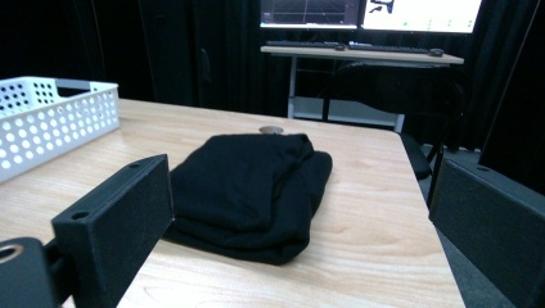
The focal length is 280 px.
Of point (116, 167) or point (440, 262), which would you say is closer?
point (440, 262)

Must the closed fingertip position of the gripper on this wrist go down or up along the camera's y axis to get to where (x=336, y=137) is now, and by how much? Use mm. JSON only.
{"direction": "up", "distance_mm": 40}

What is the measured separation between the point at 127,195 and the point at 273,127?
0.504m

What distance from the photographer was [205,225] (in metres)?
0.252

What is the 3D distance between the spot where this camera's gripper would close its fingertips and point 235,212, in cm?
15.6

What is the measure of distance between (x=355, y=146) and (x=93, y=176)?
1.337ft

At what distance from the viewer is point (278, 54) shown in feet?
4.974

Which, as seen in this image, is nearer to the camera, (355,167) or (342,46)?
(355,167)

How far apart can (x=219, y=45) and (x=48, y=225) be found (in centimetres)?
188.9

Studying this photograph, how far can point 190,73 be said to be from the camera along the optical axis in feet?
5.337

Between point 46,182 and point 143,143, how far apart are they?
15.2 centimetres

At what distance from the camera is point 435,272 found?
24.2 cm

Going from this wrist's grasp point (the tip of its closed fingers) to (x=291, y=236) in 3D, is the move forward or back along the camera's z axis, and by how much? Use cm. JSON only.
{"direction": "forward", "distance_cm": 11.7}

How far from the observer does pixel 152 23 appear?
1.533 metres

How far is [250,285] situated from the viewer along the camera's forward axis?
0.224 m

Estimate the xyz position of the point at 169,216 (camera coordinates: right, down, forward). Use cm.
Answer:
(-3.4, 2.0, 9.2)

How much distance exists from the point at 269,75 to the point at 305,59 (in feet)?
1.065

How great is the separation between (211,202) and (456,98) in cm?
81.6

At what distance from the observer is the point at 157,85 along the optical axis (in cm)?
166.8

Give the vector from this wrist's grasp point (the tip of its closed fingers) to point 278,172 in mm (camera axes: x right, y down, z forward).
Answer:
(-2, 11, 184)

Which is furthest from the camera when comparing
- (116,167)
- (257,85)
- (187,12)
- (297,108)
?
(257,85)

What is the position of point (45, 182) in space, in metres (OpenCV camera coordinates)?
(-0.288, 0.036, 0.353)

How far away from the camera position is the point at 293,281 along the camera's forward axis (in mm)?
229

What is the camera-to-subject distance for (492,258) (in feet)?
0.237

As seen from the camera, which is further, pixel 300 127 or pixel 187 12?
pixel 187 12

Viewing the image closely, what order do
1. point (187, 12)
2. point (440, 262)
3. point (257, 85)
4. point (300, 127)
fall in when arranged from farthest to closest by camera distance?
point (257, 85)
point (187, 12)
point (300, 127)
point (440, 262)

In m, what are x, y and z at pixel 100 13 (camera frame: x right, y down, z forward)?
(-0.829, -0.689, 1.345)
